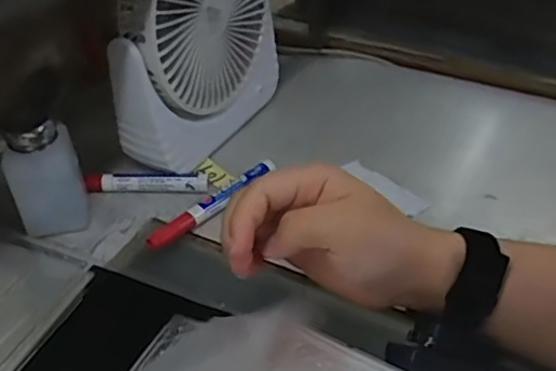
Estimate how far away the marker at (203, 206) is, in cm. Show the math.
Edges: (149, 247), (273, 165)
Actual span across the view ≈ 12.9 cm
Apparent span = √((273 - 149)² + (247 - 165)²) = 149 px
Focal length ≈ 610 px
Distance from the camera = focal length · actual span / apparent span = 610 · 12.9 / 149 = 52.8 cm
